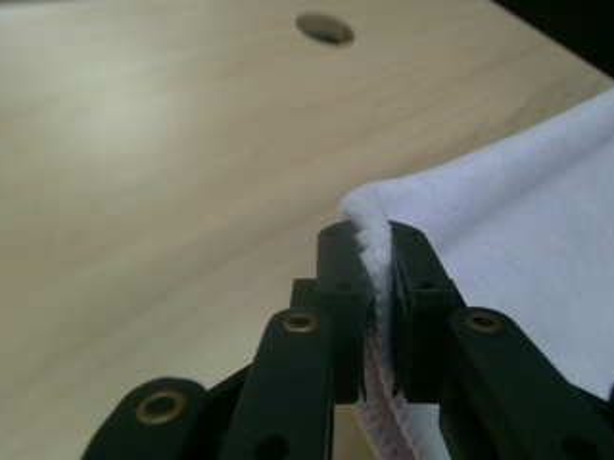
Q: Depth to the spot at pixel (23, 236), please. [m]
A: Looks like 0.178 metres.
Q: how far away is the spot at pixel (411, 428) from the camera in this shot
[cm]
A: Estimated at 8.9 centimetres.
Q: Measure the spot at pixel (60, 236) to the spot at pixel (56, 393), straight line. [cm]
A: Close to 6.7 centimetres.
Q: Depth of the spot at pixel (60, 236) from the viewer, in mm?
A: The camera is 181 millimetres from the spot at pixel (60, 236).
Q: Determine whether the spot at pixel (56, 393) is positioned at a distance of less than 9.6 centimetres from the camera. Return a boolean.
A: False
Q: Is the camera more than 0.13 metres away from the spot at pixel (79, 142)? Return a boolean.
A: True
